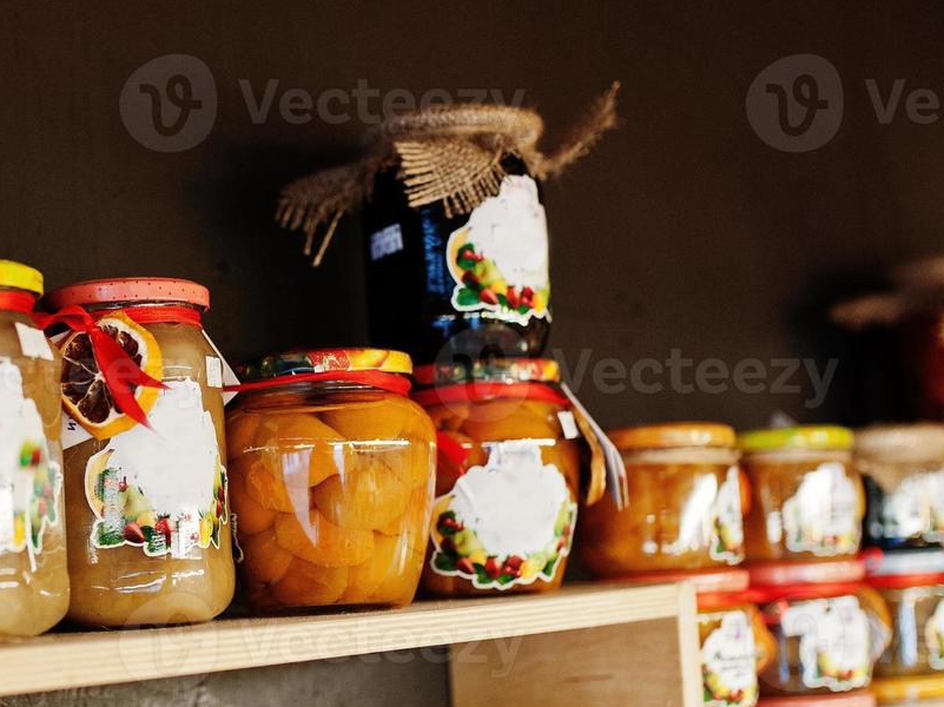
length of the burlap jar cover @ (436, 163) (centimeters): 16.6
